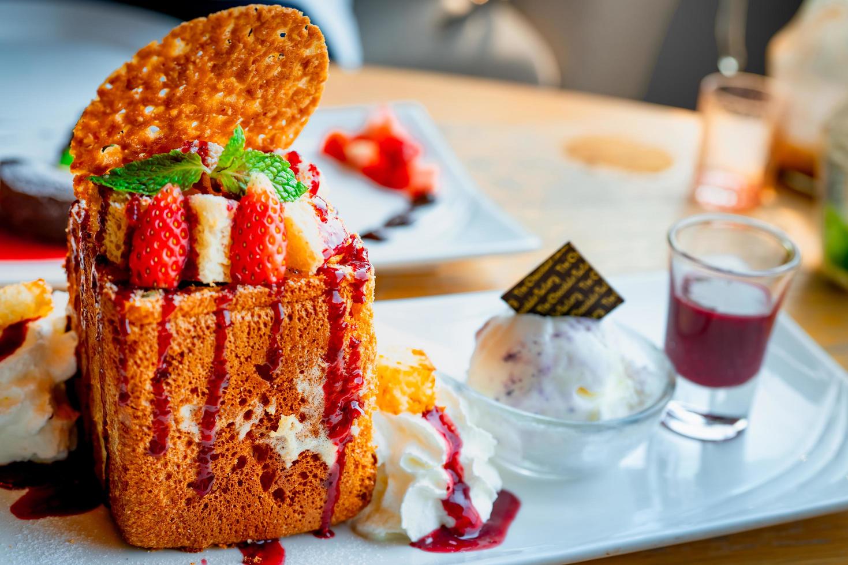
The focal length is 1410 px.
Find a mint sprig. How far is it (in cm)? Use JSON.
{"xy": [194, 168], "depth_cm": 47.2}
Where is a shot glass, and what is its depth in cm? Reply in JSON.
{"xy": [723, 317], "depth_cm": 58.1}
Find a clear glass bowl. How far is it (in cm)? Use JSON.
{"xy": [571, 435], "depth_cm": 53.0}
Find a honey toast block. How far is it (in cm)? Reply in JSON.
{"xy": [222, 400], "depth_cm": 47.5}
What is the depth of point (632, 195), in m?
0.814
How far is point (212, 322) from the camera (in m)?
0.461
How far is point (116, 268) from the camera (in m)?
0.462
